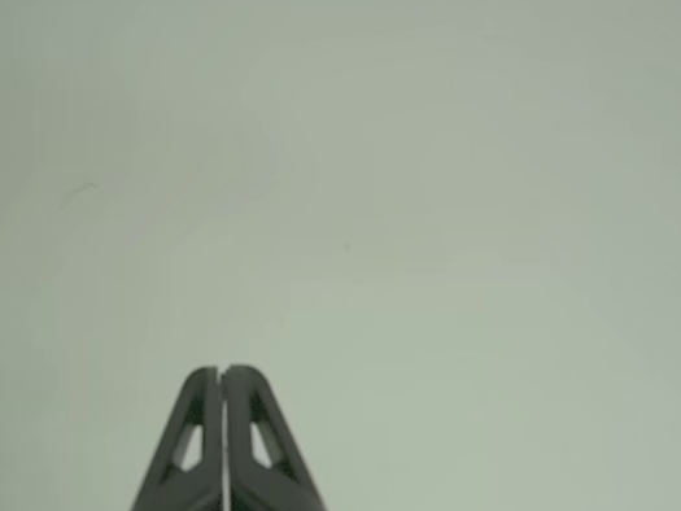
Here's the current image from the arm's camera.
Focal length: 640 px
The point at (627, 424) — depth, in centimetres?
72.9 cm
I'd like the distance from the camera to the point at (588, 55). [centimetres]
56.8 cm
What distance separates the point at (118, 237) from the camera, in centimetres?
56.0 cm
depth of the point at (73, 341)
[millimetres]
594 mm
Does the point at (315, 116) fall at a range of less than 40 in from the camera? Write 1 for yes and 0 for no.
1
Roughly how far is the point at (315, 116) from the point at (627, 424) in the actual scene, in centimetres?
47.8 cm
